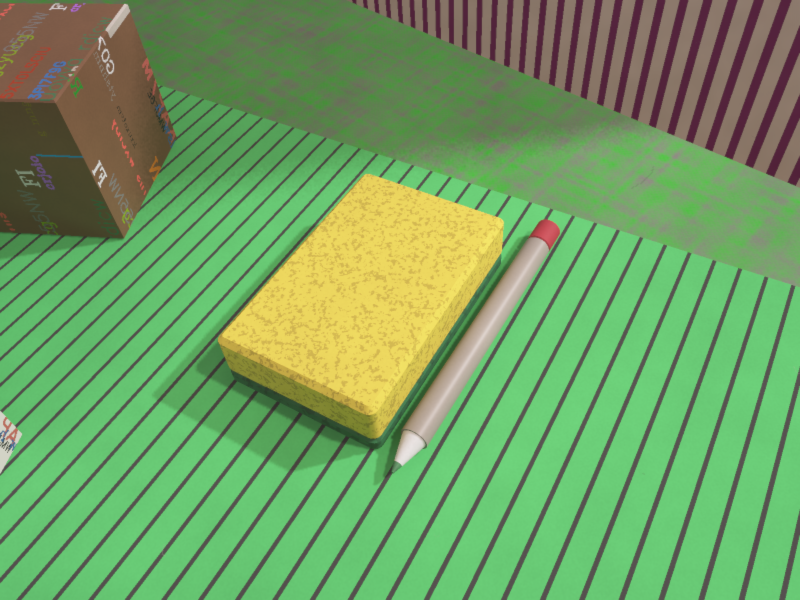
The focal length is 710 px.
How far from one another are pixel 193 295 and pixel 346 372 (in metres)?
0.09

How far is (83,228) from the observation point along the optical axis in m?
0.31

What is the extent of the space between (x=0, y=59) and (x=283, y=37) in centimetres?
16.9

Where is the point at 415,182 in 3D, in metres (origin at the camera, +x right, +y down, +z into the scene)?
(0.007, -0.053, 0.320)

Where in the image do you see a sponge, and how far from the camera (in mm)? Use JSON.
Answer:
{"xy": [365, 307], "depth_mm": 243}

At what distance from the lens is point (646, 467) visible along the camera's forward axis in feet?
0.74

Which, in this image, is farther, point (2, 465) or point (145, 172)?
point (145, 172)

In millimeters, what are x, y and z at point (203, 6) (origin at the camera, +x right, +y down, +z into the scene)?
(-120, -180, 437)

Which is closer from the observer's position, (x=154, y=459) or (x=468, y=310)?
(x=154, y=459)

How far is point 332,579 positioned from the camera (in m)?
0.21

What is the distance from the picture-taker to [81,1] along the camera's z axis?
45.1 centimetres

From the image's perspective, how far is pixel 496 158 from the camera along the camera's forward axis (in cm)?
32.8

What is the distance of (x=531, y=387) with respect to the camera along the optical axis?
0.812 feet

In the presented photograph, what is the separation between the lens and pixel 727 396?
24.0 cm

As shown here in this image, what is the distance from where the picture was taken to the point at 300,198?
0.32m

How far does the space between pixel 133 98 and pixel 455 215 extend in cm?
15.2

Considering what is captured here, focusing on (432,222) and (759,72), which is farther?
(759,72)

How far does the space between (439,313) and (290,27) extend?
0.822ft
